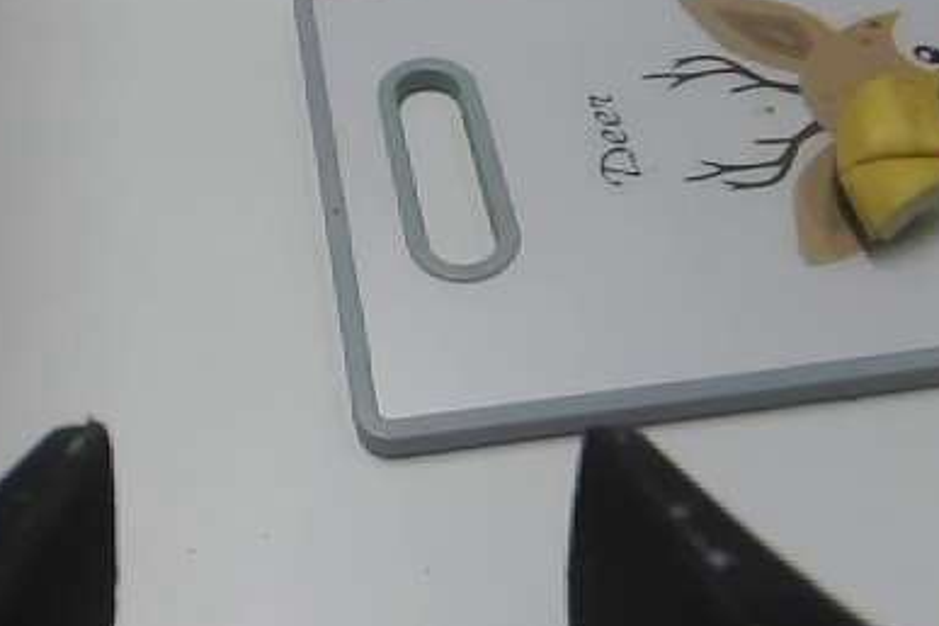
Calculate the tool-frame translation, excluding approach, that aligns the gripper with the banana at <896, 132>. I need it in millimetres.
189 to the right and 48 down

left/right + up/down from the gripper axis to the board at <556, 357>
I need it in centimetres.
7.4 to the right and 11.5 down

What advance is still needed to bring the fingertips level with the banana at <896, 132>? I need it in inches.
11.2

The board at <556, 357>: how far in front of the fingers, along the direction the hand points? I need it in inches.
9.8

